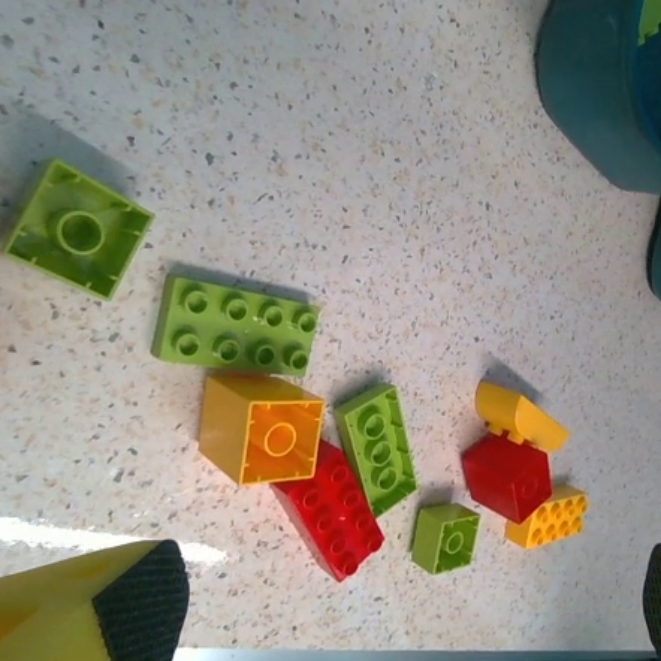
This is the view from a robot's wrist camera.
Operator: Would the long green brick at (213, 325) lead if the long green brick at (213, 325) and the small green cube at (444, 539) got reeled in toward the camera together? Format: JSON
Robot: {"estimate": "yes"}
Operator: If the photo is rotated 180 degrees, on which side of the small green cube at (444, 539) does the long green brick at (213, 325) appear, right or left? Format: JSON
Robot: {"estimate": "right"}
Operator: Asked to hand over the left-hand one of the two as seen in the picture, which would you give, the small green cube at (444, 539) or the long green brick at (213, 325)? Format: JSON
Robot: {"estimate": "the long green brick"}
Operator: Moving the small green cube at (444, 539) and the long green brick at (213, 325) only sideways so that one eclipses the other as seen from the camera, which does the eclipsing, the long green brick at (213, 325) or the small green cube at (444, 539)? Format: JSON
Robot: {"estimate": "the long green brick"}
